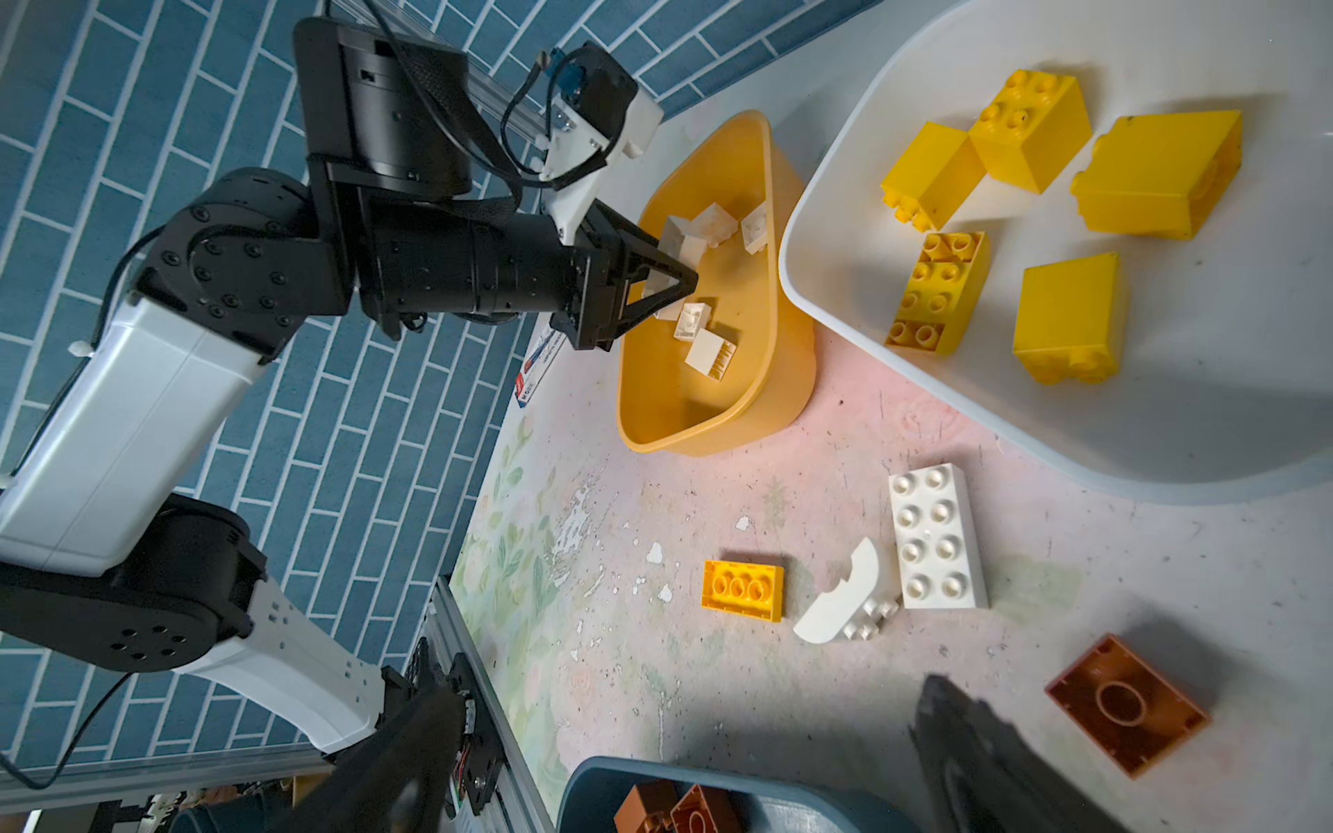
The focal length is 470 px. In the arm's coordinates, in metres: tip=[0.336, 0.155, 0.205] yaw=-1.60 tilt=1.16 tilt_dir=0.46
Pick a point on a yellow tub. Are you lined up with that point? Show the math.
Yellow tub: at (733, 160)
Going straight down, the gripper lands at: (985, 694)
Error right in the picture ≈ -0.069 m
Error up in the picture ≈ 0.375 m
Picture right, in the arm's axes = (cos(yaw), sin(yaw)) = (cos(-1.60), sin(-1.60)) = (-0.029, -1.000)
Picture up, in the arm's axes = (-sin(yaw), cos(yaw)) = (1.000, -0.029)
Move = error right × picture right + error up × picture up = -0.069 × (-0.029, -1.000) + 0.375 × (1.000, -0.029) = (0.377, 0.058) m
Goal = tip + move = (0.336, 0.155) + (0.377, 0.058) = (0.713, 0.213) m
Distance to move = √(0.377² + 0.058²) = 0.381 m
Lined up (within 0.02 m)? 0.381 ≥ 0.02, so no
